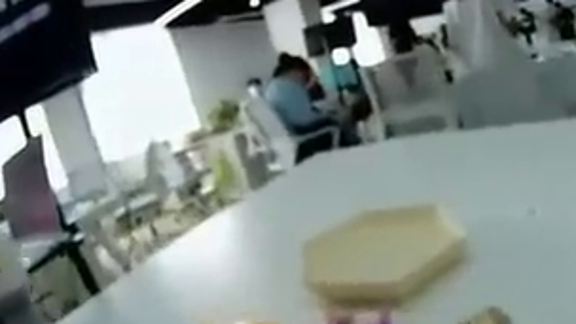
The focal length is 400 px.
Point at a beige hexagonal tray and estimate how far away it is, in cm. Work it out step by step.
Position in the image: (378, 258)
Edge pixels: (303, 266), (465, 248)
Size in the image = √((465 - 303)² + (266 - 248)²) = 163 px
Physical size ≈ 19.8 cm
Distance = focal length × physical size / size in the image = 400 × 19.8 / 163 = 48.6 cm
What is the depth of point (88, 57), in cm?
67.4
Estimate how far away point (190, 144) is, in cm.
432.3
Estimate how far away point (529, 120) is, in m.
1.111
